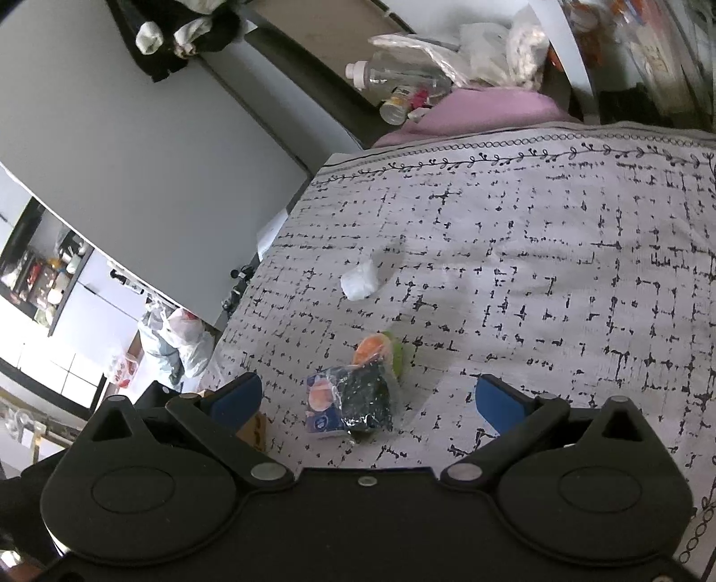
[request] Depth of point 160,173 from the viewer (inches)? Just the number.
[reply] 44.1
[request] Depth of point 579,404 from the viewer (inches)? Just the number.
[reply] 7.8
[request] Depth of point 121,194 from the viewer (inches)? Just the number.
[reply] 40.0
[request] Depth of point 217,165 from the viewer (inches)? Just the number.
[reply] 51.4
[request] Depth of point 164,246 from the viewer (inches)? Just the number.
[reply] 47.3
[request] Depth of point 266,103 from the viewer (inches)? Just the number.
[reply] 50.0
